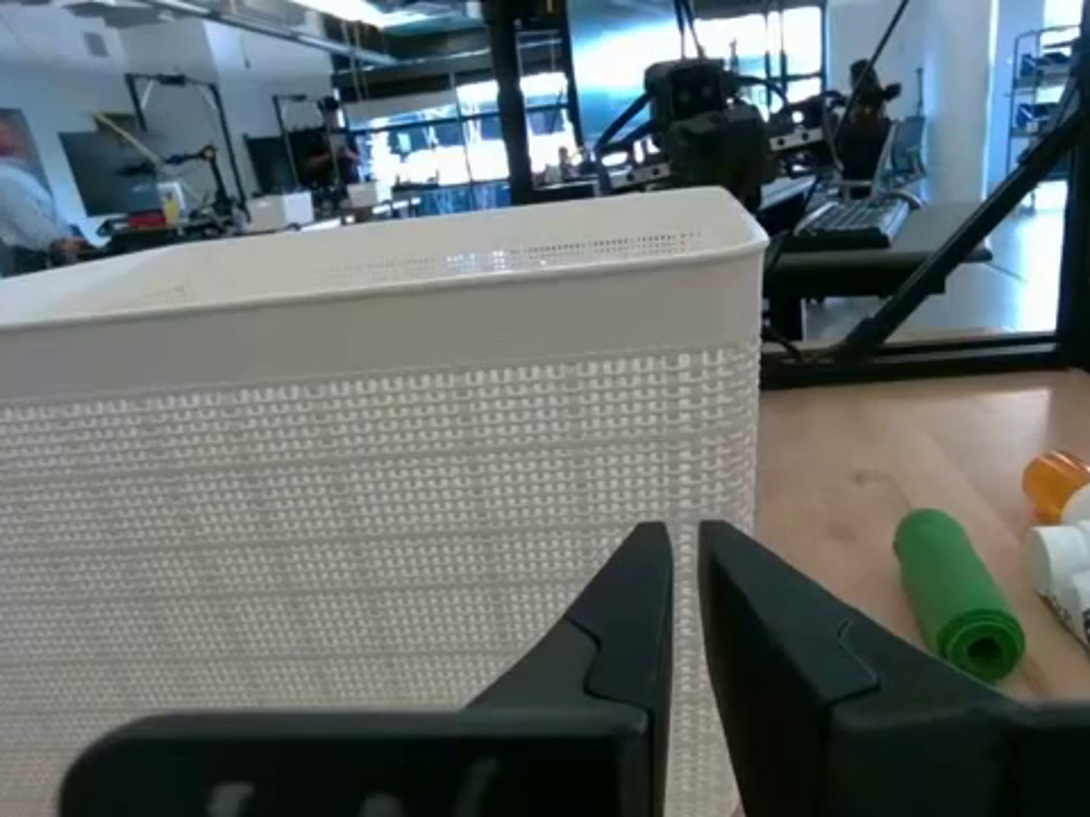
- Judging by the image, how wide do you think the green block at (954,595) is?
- Something like 1.7 in.
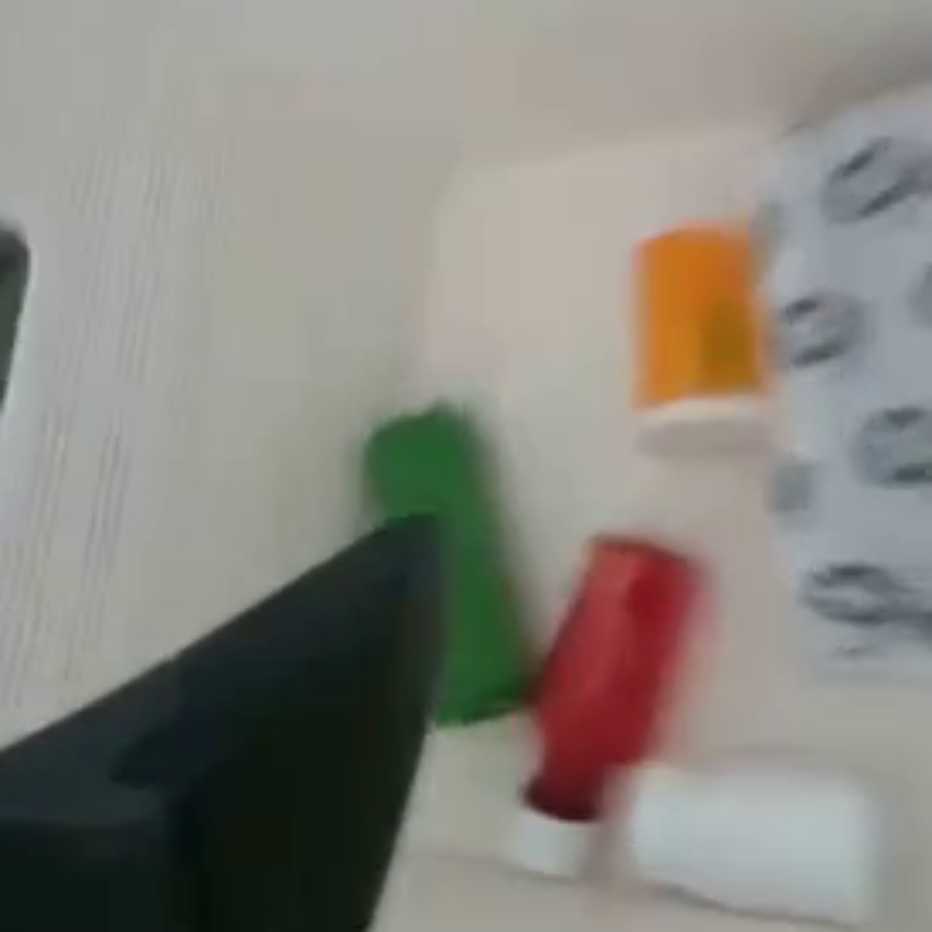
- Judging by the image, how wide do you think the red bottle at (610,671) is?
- Something like 1.6 in.
